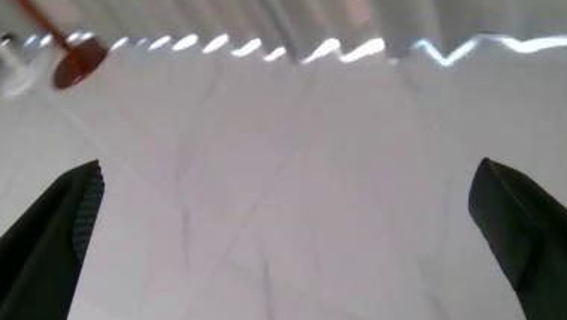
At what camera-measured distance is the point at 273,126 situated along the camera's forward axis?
1643 millimetres

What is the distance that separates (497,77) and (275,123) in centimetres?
67.7

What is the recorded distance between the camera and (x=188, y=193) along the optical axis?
161.5 cm

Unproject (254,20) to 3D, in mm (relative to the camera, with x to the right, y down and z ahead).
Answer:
(-107, -500, 1773)

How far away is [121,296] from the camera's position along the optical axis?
56.73 inches

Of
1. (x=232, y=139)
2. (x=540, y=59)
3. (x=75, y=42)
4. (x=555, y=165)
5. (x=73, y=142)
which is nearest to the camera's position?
(x=555, y=165)

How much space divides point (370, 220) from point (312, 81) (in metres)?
0.622

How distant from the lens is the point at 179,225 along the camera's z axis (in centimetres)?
153.8

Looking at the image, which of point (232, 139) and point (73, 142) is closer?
point (232, 139)

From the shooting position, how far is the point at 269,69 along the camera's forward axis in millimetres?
1851

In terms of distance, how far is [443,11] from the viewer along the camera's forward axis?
1.364 m

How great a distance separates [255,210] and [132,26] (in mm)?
1479

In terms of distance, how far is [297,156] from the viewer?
1.508 metres

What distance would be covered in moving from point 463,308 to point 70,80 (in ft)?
7.812

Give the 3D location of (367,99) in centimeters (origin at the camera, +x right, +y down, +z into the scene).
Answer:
(25.6, -18.3, 152.4)

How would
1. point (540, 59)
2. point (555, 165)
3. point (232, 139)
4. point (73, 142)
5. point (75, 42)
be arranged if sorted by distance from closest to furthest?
point (555, 165) → point (540, 59) → point (232, 139) → point (73, 142) → point (75, 42)

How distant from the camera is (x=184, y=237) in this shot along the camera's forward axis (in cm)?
149.7

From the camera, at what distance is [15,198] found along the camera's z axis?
6.906 feet

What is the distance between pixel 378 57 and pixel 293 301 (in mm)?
845

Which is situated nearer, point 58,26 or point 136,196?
point 136,196

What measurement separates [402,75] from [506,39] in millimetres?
292

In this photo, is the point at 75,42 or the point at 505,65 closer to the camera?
the point at 505,65

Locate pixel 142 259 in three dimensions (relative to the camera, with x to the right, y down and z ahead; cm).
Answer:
(-45.1, 31.9, 151.0)
